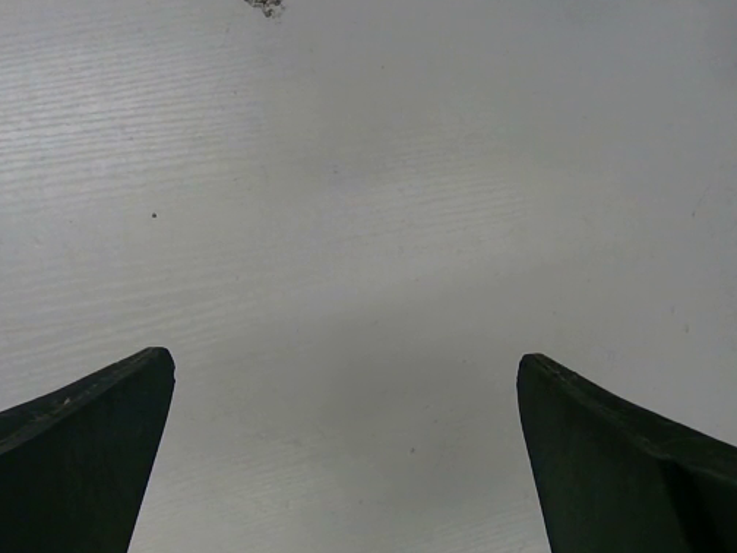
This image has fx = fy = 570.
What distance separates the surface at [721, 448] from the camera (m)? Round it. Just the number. 0.09
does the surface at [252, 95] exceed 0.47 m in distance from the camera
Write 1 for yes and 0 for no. 0
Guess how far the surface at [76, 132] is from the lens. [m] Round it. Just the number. 0.26
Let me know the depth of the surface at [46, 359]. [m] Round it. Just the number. 0.27
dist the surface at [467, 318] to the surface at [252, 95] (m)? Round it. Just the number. 0.16
